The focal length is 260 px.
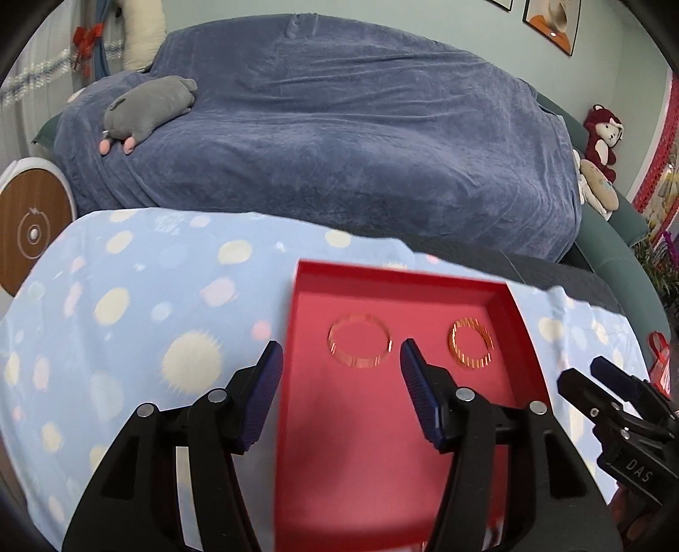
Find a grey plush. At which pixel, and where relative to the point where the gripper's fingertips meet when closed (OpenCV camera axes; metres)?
(149,108), offset (-0.678, -0.627, 0.464)

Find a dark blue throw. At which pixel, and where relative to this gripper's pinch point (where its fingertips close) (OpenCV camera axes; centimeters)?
(340, 128), offset (0.0, -53.0, 64.7)

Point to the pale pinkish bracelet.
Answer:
(359, 340)

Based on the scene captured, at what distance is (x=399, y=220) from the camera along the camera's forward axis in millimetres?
785

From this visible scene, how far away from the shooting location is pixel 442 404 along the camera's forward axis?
0.072 m

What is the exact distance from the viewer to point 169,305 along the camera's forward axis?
236mm

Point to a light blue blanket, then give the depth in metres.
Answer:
(140, 306), 0.226 metres

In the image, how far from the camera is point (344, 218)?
77.3 cm

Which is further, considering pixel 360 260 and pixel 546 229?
pixel 546 229

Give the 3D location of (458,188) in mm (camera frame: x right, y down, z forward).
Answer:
(380, -279, 743)

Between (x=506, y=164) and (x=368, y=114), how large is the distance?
60.5 cm

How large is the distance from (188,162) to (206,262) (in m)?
0.559

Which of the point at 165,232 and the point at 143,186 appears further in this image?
the point at 143,186

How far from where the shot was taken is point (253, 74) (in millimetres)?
840

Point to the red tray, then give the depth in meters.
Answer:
[505,323], 0.256 meters

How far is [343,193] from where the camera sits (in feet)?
2.372

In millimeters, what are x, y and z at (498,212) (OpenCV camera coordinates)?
(558, -223, 779)

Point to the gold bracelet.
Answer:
[471, 343]

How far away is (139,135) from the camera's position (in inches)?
23.32

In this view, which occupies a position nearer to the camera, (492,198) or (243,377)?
(243,377)

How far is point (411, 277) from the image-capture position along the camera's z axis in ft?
0.838

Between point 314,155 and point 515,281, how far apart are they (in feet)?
1.950

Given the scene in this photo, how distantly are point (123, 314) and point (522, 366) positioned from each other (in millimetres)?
438
